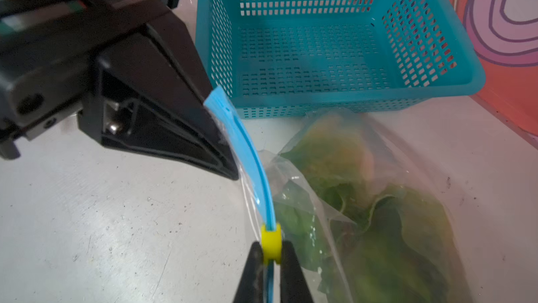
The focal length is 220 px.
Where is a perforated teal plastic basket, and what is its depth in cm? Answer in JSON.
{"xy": [305, 100], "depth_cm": 26.8}
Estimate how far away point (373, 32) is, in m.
0.44
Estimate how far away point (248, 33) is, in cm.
43.1
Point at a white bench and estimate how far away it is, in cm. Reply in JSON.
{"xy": [99, 239], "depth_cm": 28.7}
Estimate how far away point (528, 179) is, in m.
0.34
